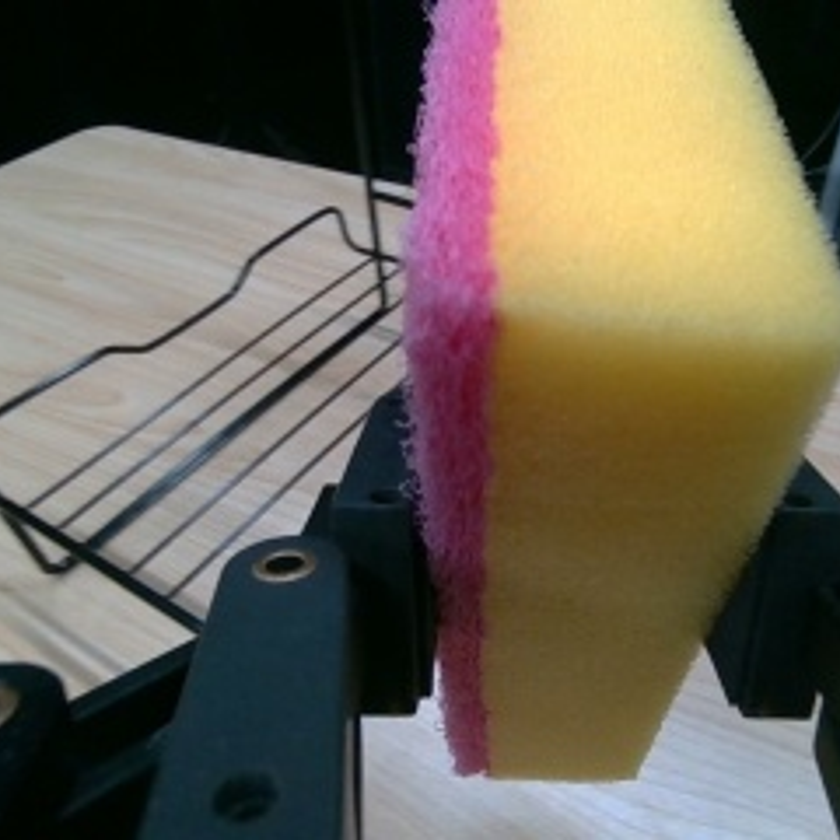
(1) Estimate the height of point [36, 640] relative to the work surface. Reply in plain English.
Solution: It's 0 millimetres up.
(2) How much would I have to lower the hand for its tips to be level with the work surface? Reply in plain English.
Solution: The tips are 140 millimetres up.
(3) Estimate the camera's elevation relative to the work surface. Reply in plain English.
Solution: The camera is at 221 millimetres.
